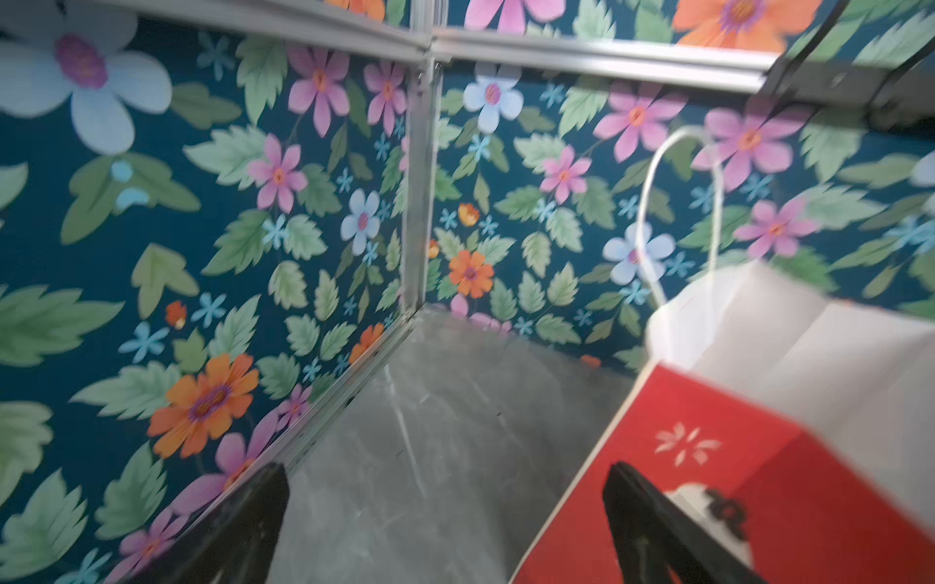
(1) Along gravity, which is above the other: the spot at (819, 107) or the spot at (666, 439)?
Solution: spot at (819, 107)
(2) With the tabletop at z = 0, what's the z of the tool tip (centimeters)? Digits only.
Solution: 25.9
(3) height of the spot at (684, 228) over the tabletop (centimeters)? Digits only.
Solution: 22.4
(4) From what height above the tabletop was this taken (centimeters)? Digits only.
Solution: 35.1
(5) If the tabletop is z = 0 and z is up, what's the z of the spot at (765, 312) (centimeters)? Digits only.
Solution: 24.3
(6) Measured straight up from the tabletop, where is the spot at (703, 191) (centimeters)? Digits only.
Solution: 27.1
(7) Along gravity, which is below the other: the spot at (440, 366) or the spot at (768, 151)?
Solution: spot at (440, 366)
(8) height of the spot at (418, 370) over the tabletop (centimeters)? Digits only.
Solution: 0.0
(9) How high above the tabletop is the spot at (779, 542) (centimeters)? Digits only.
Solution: 21.6
